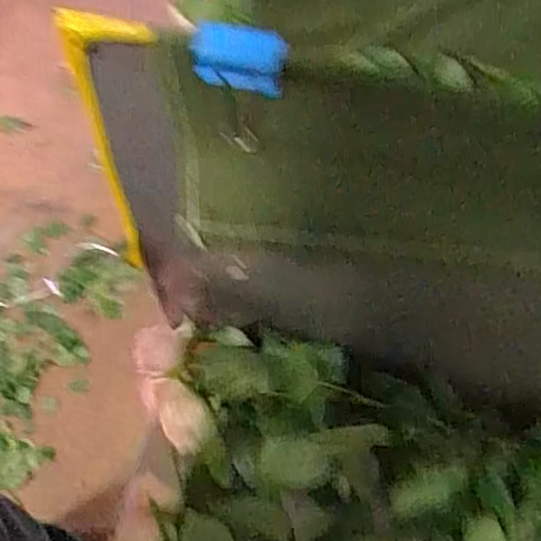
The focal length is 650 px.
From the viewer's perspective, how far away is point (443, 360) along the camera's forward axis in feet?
1.592

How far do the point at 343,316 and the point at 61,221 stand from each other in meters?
1.092

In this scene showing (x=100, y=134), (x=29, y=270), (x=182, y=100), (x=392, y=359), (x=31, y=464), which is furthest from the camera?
(x=29, y=270)

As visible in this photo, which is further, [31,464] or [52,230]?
[52,230]

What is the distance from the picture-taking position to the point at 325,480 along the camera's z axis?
505 millimetres

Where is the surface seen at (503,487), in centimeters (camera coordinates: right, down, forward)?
(18.4, 17.1, 51.6)

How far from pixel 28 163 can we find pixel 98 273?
11.77 inches

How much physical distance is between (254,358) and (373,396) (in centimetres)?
9.5

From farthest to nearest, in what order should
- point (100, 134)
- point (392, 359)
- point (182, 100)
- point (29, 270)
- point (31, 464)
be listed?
point (29, 270) > point (31, 464) > point (392, 359) > point (100, 134) > point (182, 100)

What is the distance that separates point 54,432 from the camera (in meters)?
1.252

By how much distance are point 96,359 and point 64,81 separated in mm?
604

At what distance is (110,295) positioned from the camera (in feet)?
4.488

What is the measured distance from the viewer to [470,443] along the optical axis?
0.507 meters

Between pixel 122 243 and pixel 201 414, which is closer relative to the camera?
pixel 201 414

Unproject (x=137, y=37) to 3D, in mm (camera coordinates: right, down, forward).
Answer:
(-48, -84, 233)

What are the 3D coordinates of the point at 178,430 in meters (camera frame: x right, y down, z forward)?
(-0.071, 0.124, 0.503)

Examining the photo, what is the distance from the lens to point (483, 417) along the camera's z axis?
50.3 centimetres

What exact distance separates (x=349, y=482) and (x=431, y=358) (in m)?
0.118

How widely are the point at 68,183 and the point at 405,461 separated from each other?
1148 millimetres

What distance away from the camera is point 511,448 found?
0.513 meters

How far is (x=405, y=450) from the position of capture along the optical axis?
19.74 inches

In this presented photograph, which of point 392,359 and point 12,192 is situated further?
point 12,192

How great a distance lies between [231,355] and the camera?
505 millimetres
